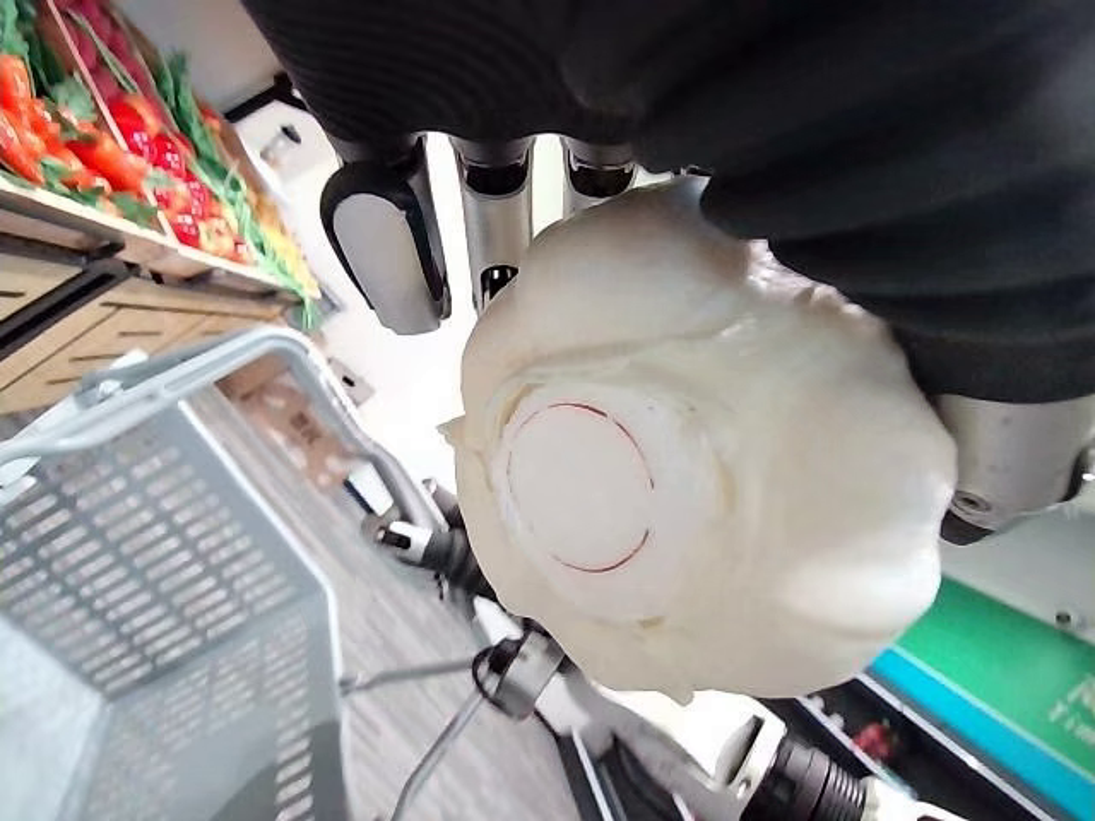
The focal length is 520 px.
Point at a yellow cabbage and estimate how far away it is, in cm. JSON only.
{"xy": [683, 496], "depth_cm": 8.3}
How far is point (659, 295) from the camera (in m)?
0.08
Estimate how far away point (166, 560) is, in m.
0.38
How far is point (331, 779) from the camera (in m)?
0.30
